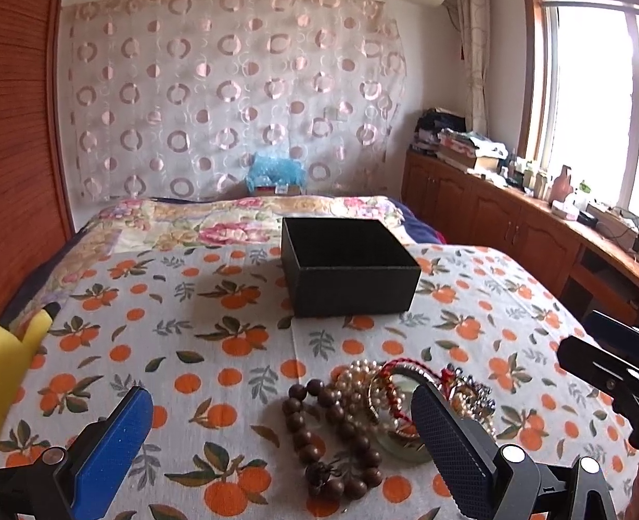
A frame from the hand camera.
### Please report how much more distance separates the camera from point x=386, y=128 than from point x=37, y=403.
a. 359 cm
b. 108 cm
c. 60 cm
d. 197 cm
d

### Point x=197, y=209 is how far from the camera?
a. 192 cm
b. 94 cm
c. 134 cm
c

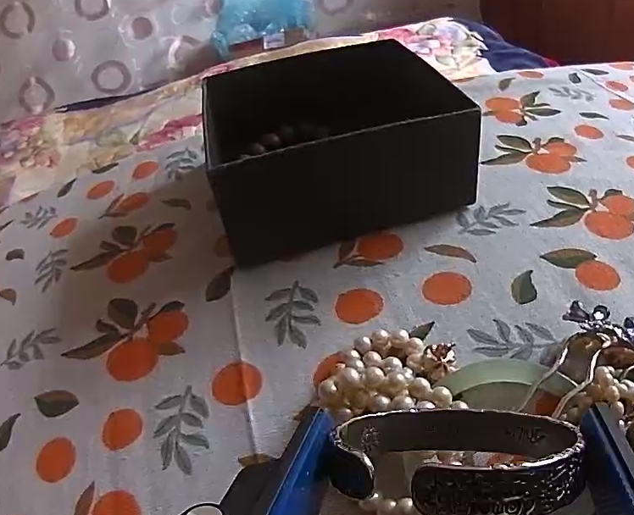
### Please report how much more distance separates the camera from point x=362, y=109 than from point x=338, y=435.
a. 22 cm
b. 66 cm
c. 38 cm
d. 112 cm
a

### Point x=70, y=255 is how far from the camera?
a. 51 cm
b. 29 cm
b

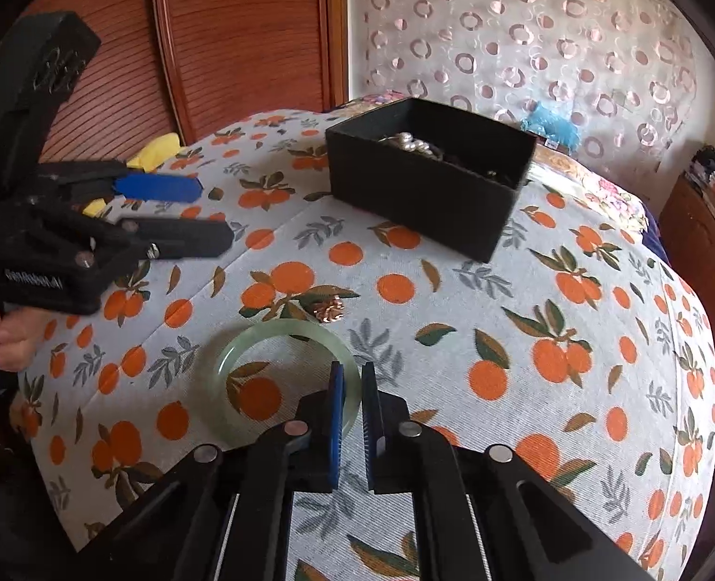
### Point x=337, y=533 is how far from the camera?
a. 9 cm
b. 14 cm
a

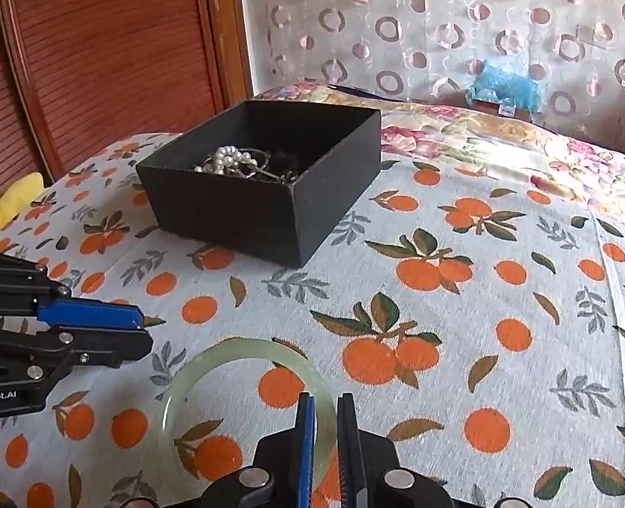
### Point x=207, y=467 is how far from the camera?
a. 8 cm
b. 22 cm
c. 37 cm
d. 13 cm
d

